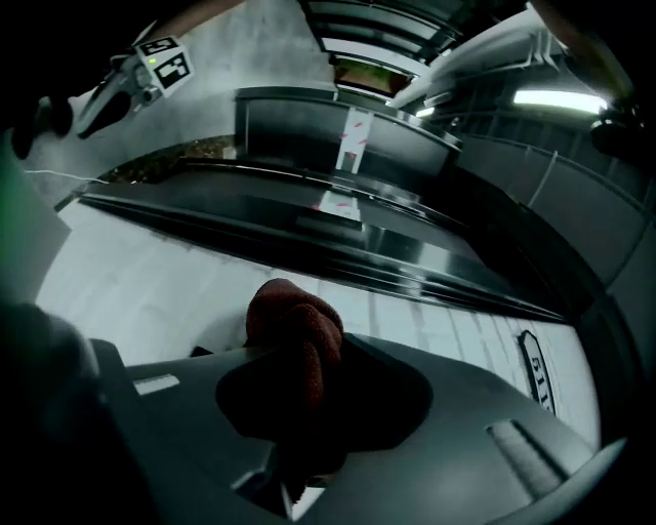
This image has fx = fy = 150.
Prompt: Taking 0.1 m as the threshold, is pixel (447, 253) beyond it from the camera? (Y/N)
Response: Y.

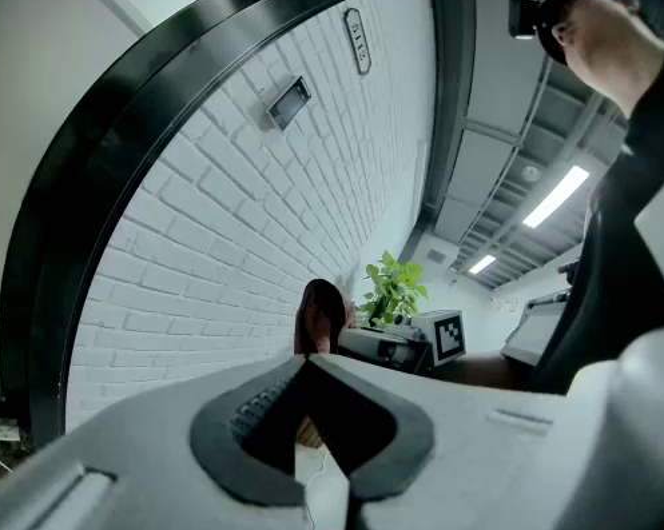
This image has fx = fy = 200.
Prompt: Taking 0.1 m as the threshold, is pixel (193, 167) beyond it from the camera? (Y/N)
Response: Y.

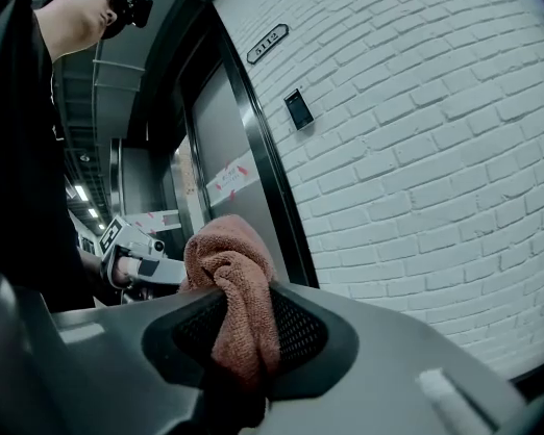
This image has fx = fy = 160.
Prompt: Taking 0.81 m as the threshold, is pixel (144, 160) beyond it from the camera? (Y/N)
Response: Y.

